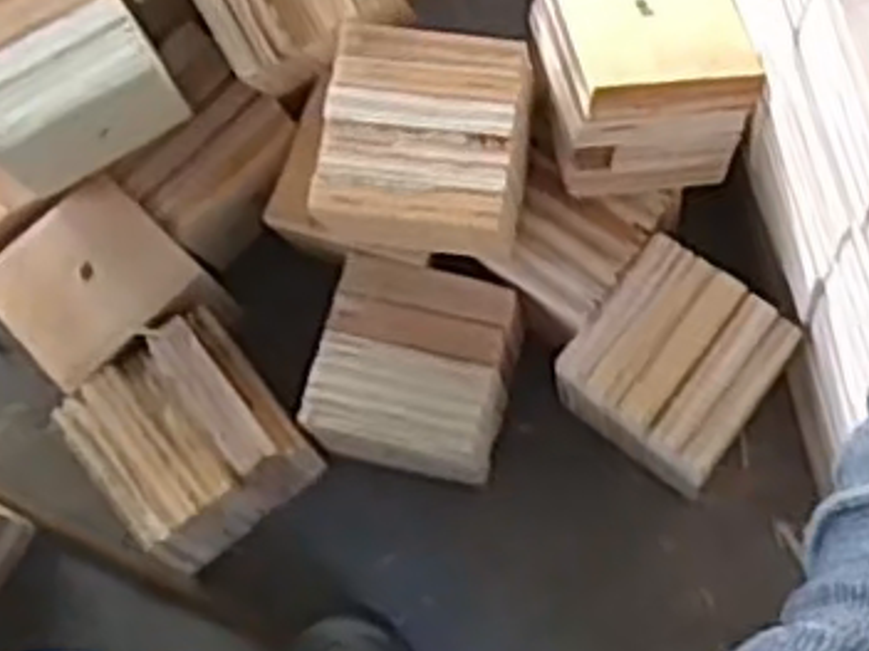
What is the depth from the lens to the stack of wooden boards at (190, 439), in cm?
73.9
